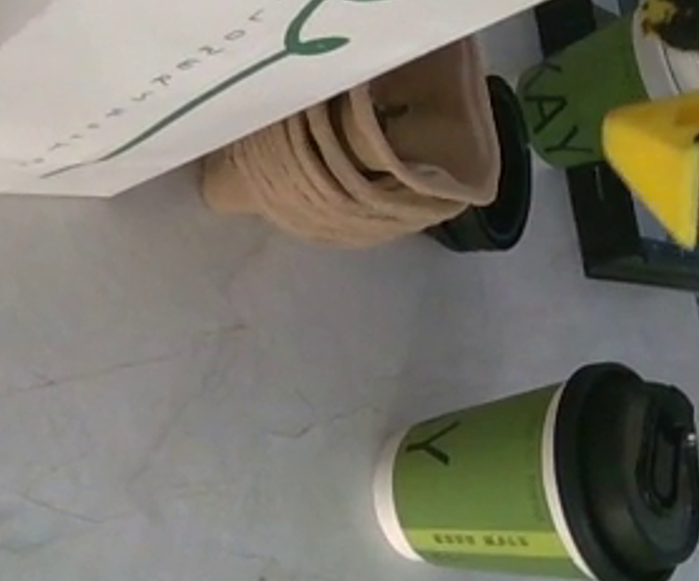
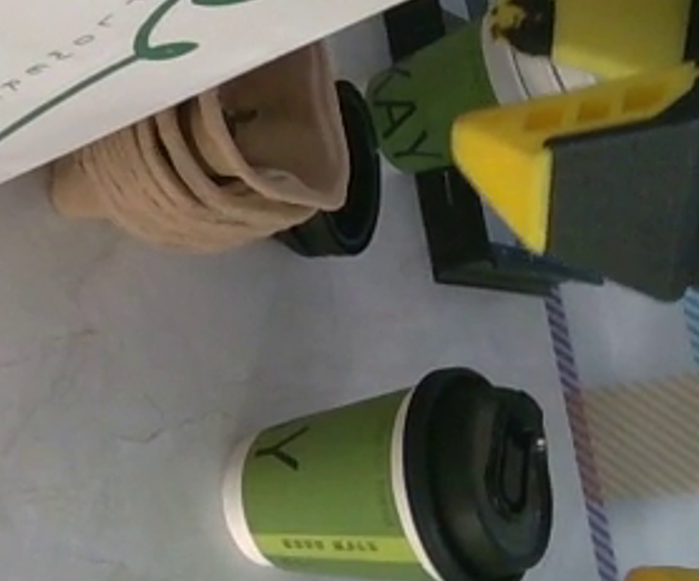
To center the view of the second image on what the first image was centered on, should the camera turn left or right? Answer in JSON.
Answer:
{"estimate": "left"}
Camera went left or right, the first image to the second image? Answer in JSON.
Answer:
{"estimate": "right"}
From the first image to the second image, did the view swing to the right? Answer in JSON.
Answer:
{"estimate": "yes"}
